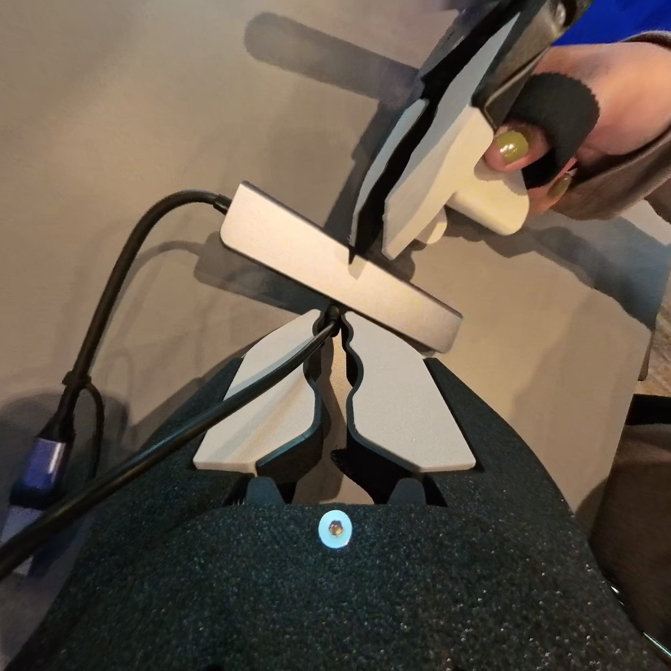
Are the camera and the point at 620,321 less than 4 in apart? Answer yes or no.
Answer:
no
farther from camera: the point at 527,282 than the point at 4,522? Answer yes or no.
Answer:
yes
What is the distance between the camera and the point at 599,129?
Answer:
5.1 in
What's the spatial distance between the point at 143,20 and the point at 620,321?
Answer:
15.1 in
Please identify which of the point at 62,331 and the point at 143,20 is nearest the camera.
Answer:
the point at 62,331
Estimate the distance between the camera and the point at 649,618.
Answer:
6.0 in
